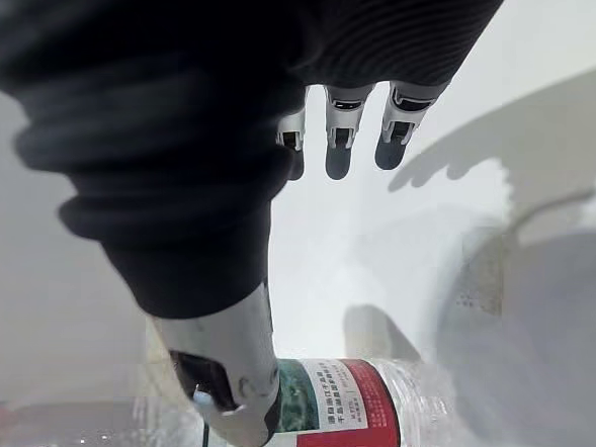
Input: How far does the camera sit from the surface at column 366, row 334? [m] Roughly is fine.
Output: 0.19 m.
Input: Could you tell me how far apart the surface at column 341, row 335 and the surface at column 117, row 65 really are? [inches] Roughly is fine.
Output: 8 in.
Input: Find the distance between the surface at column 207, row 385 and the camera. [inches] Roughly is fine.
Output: 3 in.
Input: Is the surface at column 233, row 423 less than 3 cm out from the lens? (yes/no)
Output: No.
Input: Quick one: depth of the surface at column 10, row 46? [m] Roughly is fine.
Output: 0.04 m.
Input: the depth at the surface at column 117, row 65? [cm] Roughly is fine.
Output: 4 cm.
